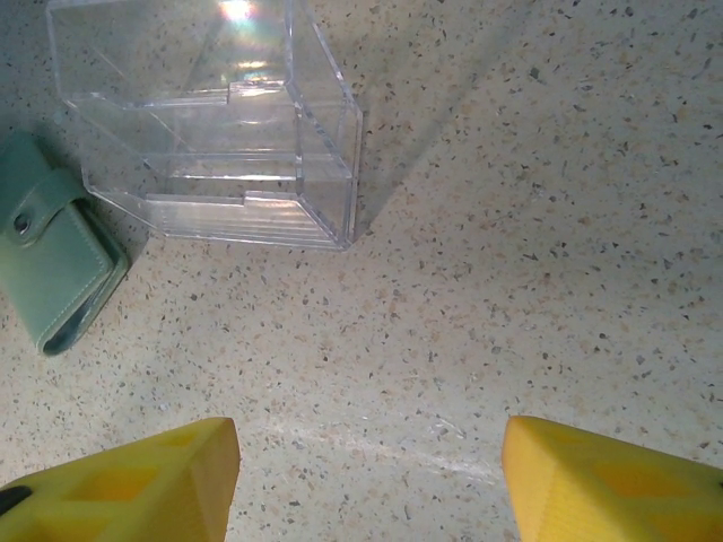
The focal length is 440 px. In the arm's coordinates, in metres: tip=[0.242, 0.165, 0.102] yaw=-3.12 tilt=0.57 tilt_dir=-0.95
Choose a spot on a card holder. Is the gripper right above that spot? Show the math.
Card holder: pixel (55, 265)
Going straight down, the gripper lands at: (445, 360)
Gap right in the picture ≈ -0.206 m
Gap up in the picture ≈ 0.042 m
Picture right, in the arm's axes = (cos(yaw), sin(yaw)) = (cos(-3.12), sin(-3.12)) = (-1.000, -0.022)
Picture up, in the arm's axes = (-sin(yaw), cos(yaw)) = (0.022, -1.000)
Move = gap right · picture right + gap up · picture up = -0.206 · (-1.000, -0.022) + 0.042 · (0.022, -1.000) = (0.207, -0.037) m
New position = tip + move = (0.242, 0.165) + (0.207, -0.037) = (0.449, 0.128) m
Distance to move = √(0.207² + (-0.037)²) = 0.210 m
Lined up (within 0.02 m)? 0.210 ≥ 0.02, so no
